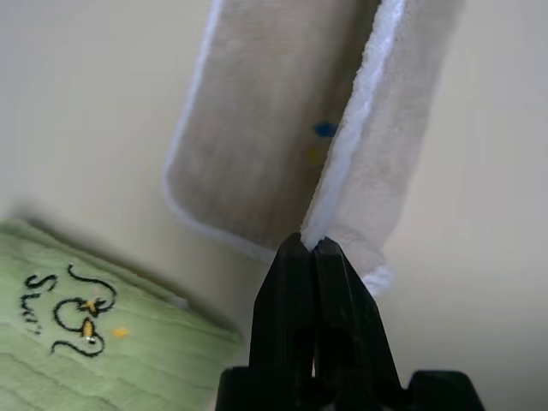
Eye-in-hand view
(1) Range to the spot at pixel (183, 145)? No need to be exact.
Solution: roughly 20 centimetres
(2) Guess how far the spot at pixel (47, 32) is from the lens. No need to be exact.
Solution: roughly 21 centimetres
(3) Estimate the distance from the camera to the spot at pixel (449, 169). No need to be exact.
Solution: roughly 19 centimetres
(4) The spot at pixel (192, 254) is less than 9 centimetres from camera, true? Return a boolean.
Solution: false
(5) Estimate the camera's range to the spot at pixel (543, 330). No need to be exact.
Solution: roughly 19 centimetres
